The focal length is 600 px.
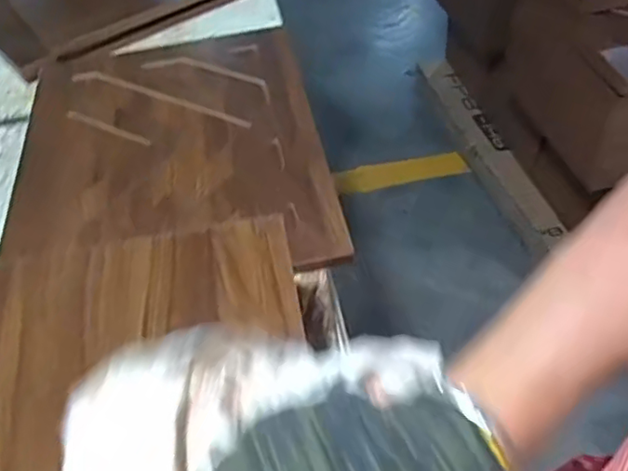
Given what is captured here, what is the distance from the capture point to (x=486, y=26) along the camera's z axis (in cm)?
177.4

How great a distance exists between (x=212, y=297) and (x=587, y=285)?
0.229 meters

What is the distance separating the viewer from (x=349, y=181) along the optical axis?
6.272 ft

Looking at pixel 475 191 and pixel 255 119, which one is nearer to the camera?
pixel 255 119

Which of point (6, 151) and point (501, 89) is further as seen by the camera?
point (501, 89)

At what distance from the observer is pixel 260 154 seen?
0.662 meters

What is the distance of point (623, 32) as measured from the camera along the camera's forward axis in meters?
1.192

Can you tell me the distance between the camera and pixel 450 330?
1652 millimetres

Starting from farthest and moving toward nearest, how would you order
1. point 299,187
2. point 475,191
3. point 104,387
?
point 475,191 > point 299,187 > point 104,387

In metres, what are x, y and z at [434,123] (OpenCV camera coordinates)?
(0.422, -0.391, 2.095)

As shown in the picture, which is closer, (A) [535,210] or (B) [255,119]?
(B) [255,119]

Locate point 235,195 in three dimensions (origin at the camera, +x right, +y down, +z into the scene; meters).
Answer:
(-0.080, -0.042, 0.619)

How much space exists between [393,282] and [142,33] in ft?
3.374

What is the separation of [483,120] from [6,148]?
1.573m

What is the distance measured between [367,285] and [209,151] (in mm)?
1069

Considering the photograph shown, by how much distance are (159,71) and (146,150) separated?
0.165 m

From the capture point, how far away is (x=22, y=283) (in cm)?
42.2

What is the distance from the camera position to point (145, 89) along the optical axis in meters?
0.762

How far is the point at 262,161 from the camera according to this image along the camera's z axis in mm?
651

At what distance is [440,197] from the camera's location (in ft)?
6.261

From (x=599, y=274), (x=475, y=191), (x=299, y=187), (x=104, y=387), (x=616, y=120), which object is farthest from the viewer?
(x=475, y=191)

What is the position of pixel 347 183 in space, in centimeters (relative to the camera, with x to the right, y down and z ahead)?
(10.6, -16.4, 191.1)

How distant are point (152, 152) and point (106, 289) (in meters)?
0.296
